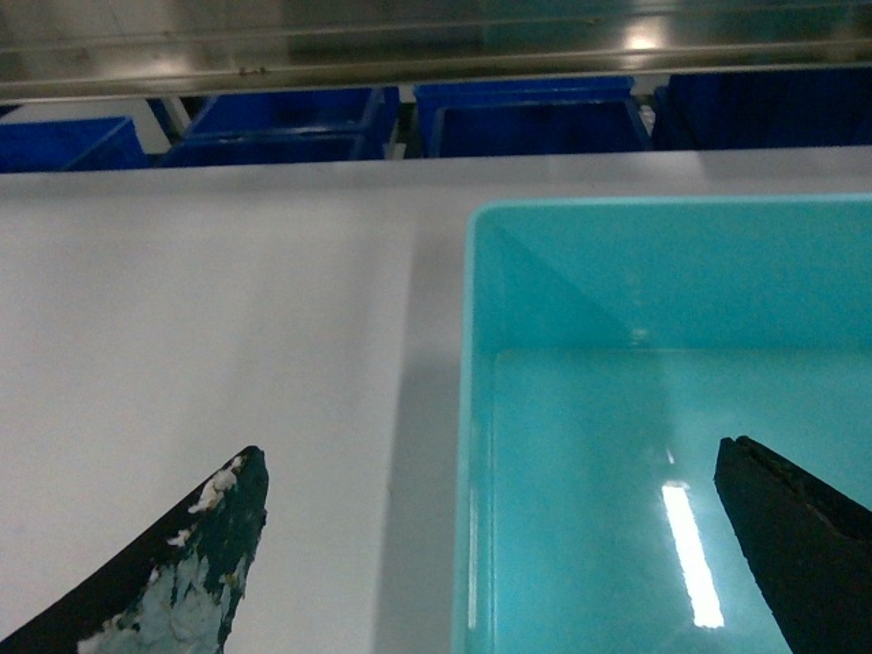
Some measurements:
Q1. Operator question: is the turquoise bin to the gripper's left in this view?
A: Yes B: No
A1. B: No

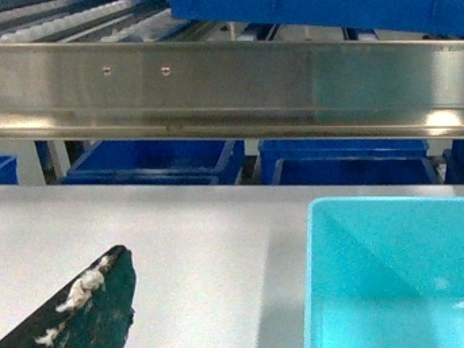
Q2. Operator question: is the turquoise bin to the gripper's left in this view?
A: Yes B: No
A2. B: No

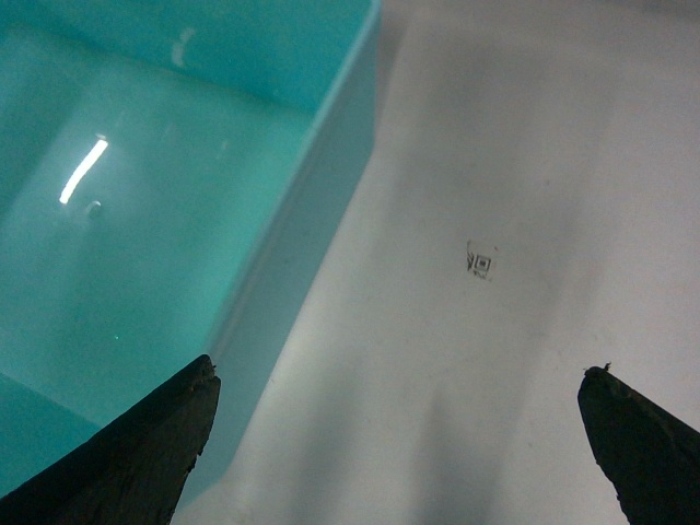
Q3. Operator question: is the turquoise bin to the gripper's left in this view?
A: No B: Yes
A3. B: Yes

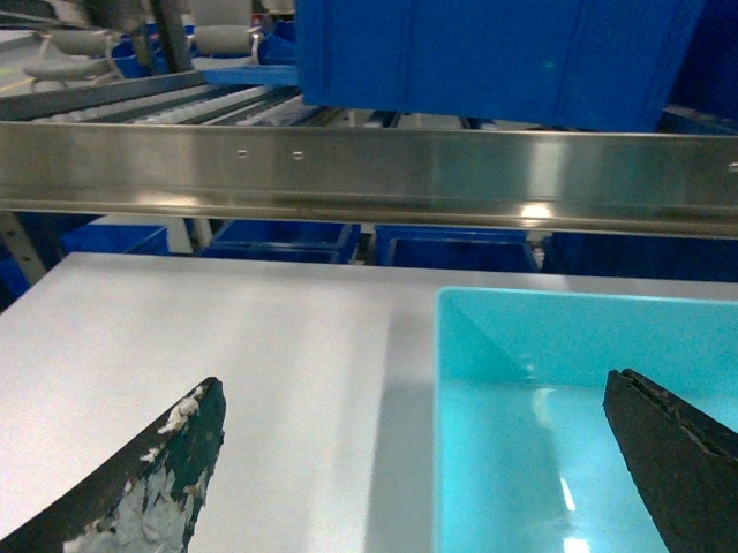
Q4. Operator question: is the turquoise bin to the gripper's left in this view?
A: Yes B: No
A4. B: No

